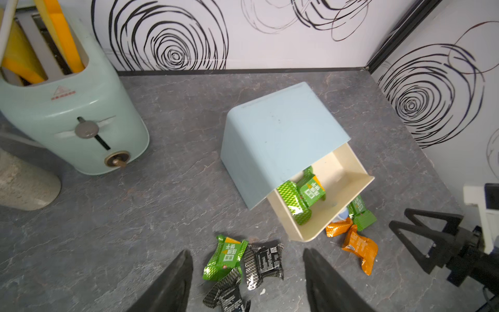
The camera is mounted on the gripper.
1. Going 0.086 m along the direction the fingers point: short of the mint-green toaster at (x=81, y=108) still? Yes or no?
yes
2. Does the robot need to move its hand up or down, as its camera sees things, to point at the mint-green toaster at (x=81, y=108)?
up
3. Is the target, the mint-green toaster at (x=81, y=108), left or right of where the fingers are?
left
